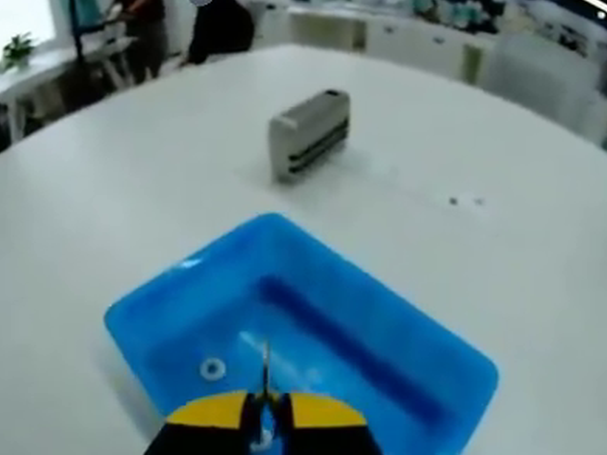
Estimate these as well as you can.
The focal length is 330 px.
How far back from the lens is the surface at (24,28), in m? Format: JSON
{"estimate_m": 2.062}
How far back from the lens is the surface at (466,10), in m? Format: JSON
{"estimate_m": 3.500}
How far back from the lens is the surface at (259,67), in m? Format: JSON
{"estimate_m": 0.706}
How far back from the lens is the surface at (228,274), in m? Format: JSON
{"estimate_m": 0.201}
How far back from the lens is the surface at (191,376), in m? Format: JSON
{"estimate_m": 0.173}
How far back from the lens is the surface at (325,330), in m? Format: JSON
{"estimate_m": 0.201}
